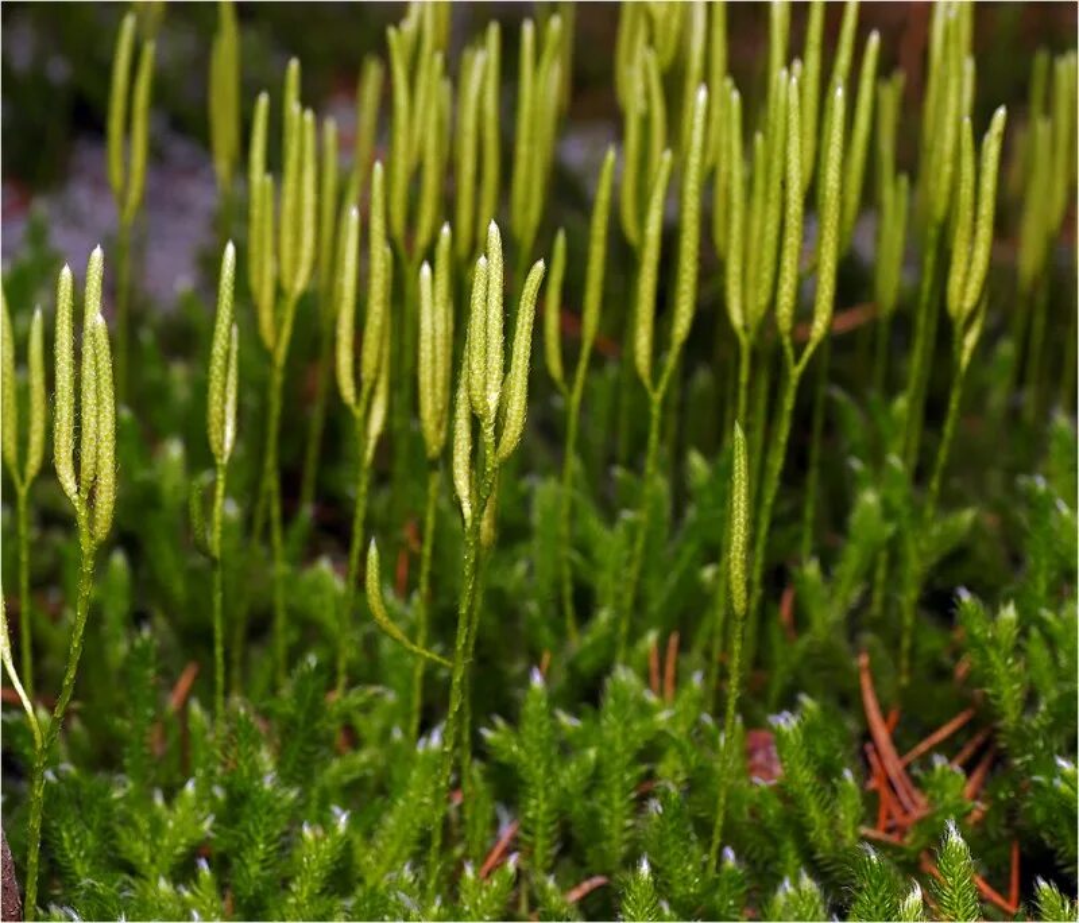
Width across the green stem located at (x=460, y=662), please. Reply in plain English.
It measures about 0.2 cm.
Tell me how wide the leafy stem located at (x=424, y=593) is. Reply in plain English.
It's about 0.2 cm across.
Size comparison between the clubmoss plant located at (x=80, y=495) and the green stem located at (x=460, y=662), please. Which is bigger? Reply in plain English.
bigger is the clubmoss plant
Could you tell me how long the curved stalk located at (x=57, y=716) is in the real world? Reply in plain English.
Roughly 6.5 cm.
